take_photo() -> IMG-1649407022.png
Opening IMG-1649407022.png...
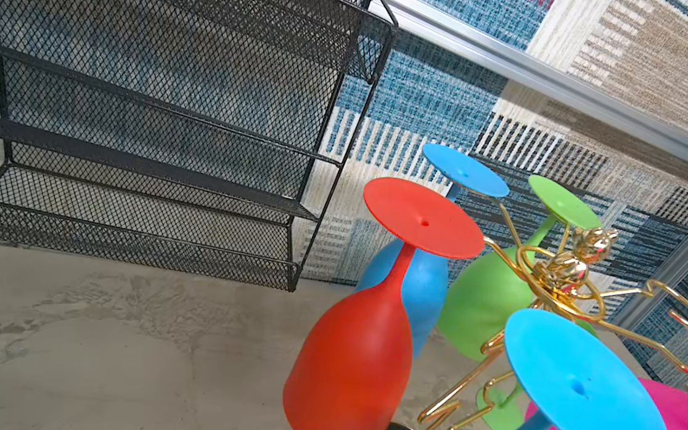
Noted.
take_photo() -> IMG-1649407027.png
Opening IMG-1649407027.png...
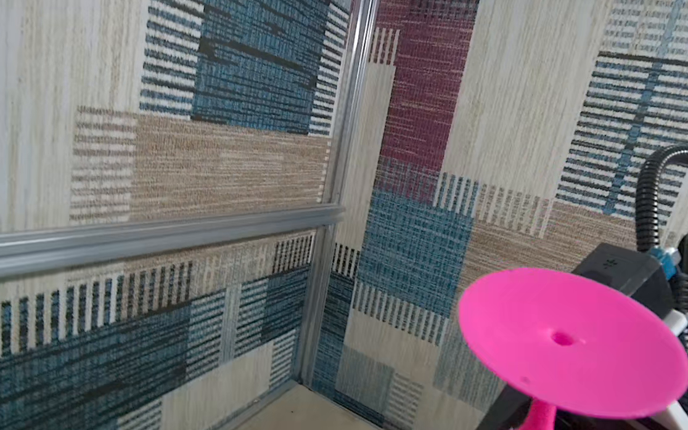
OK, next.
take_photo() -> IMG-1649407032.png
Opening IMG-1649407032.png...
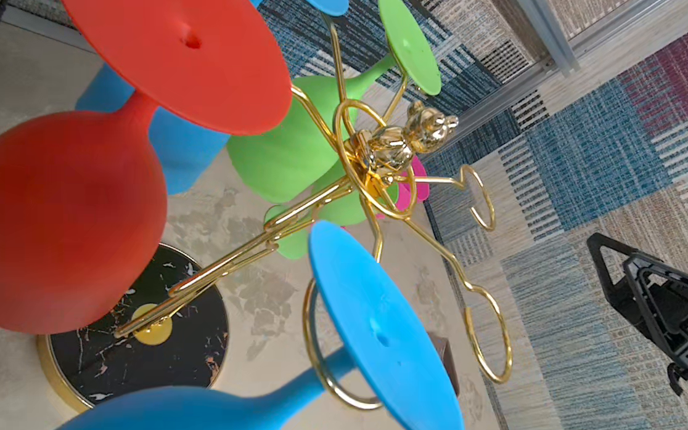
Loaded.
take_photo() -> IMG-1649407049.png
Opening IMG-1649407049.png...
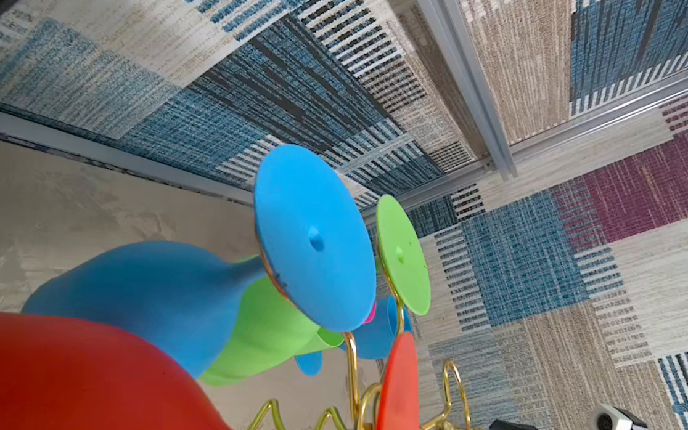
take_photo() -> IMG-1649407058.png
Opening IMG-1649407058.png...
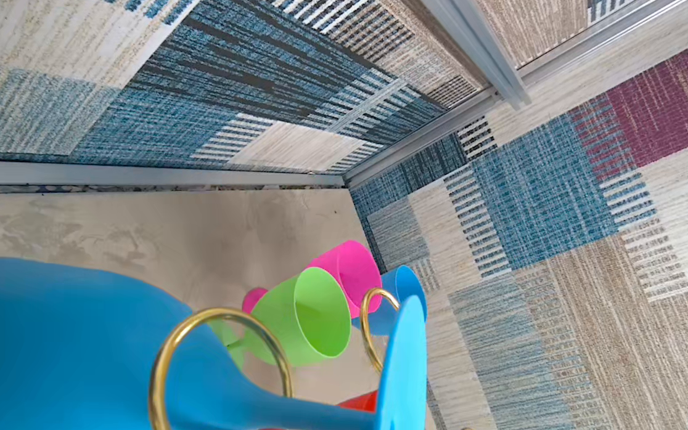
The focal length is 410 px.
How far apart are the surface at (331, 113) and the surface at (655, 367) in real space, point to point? 668 mm
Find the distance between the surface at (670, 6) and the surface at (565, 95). 179 mm
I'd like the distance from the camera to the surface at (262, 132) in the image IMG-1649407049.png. 582 mm
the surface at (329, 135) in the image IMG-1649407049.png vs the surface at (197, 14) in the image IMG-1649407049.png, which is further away the surface at (329, 135) in the image IMG-1649407049.png
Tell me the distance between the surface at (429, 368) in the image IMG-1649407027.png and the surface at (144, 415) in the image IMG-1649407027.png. 506 mm
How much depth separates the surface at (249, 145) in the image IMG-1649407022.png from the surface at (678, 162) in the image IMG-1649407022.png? 145 mm
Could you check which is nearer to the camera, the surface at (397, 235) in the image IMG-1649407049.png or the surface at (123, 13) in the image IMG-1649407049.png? the surface at (397, 235) in the image IMG-1649407049.png
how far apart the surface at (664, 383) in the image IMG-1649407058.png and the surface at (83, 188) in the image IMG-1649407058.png 885 mm
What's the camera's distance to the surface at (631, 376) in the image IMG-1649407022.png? 179 mm
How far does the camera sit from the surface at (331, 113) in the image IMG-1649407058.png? 624 mm
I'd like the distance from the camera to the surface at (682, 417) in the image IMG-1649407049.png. 633 mm
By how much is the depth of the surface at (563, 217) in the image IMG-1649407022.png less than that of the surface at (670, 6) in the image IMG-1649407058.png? 287 mm
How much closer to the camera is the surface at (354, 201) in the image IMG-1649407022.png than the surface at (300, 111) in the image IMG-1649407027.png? 120 mm
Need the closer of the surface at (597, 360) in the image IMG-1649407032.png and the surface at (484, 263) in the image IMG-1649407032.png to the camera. the surface at (597, 360) in the image IMG-1649407032.png
